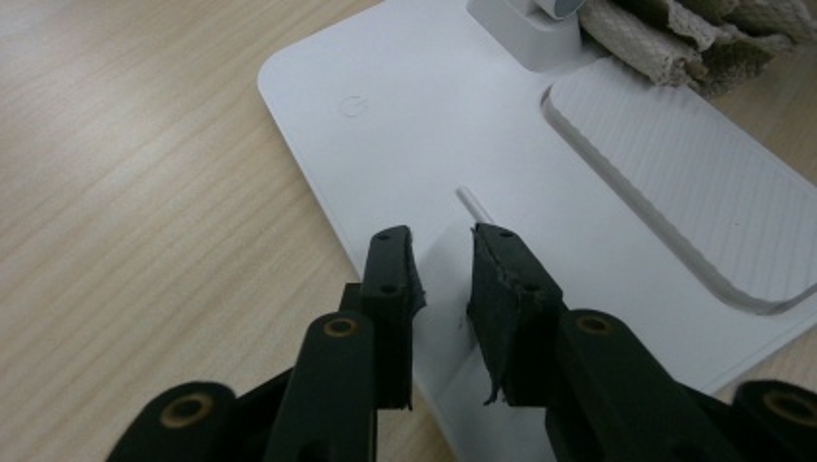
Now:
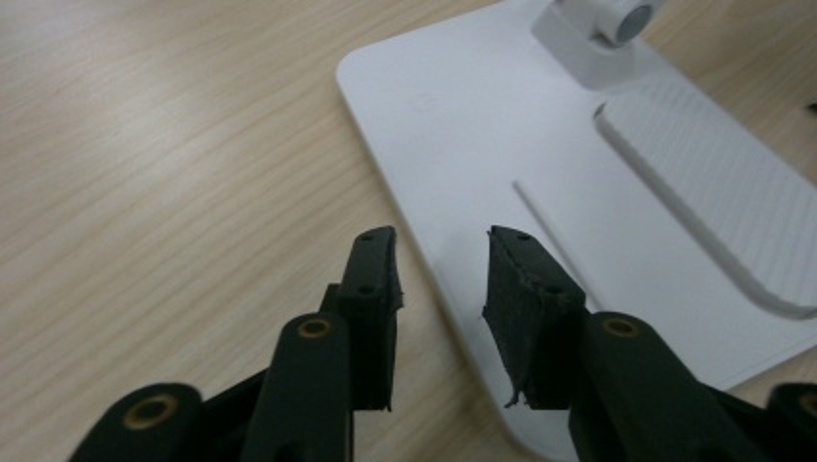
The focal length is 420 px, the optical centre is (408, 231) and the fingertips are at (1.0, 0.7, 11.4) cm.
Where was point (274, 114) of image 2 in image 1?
[199, 133]
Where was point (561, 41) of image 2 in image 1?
[499, 18]
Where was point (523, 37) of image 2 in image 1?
[456, 19]
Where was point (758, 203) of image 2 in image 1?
[719, 188]
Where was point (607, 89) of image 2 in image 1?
[552, 70]
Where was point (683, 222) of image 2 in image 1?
[642, 216]
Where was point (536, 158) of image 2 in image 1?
[481, 156]
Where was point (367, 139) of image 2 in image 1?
[295, 155]
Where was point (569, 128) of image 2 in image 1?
[513, 119]
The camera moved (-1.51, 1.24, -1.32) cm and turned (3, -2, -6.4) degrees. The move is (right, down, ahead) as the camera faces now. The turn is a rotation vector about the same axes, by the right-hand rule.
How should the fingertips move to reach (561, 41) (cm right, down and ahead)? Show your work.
Match in image 1: (499, 18)
Lens distortion: small
With the camera's turn undone = (499, 18) rotated by (-3, 2, 6.4) degrees = (534, 55)
Shift in x = 534 − 561 = -27 px
Pixels from centre = 534 − 408 = 126 px
Depth = (focal length × move right − pixels from centre × move ahead) ÷ shift = (420 × (-1.51) − 126 × (-1.32)) ÷ (-27) = (-634.2 − (-166.32)) ÷ (-27) = -467.88 ÷ (-27) = 17.3 cm
Right of the camera = (x − centre x) × depth ÷ focal length = (561 − 408) × 17.3 ÷ 420 = 6.3 cm
Down from the camera = (y − centre y) × depth ÷ focal length = (41 − 231) × 17.3 ÷ 420 = -7.8 cm
Offset = (right, down, depth) − fingertips = (6.3, -7.8, 17.3) − (1.0, 0.7, 11.4) = (5.3, -8.5, 5.9) cm
If I closed now, would that point be between the fingertips? no
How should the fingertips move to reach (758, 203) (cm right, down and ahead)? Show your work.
Match in image 1: (719, 188)
Lens distortion: small
With the camera's turn undone = (719, 188) rotated by (-3, 2, 6.4) degrees = (743, 246)
Shift in y = 246 − 203 = 43 px
Pixels from centre = 246 − 231 = 15 px
Depth = (focal length × move down − pixels from centre × move ahead) ÷ shift = (420 × 1.24 − 15 × (-1.32)) ÷ 43 = (520.8 − (-19.8)) ÷ 43 = 540.6 ÷ 43 = 12.6 cm
Right of the camera = (x − centre x) × depth ÷ focal length = (758 − 408) × 12.6 ÷ 420 = 10.5 cm
Down from the camera = (y − centre y) × depth ÷ focal length = (203 − 231) × 12.6 ÷ 420 = -0.8 cm
Offset = (right, down, depth) − fingertips = (10.5, -0.8, 12.6) − (1.0, 0.7, 11.4) = (9.5, -1.5, 1.2) cm
If I closed now, would that point be between the fingertips? no
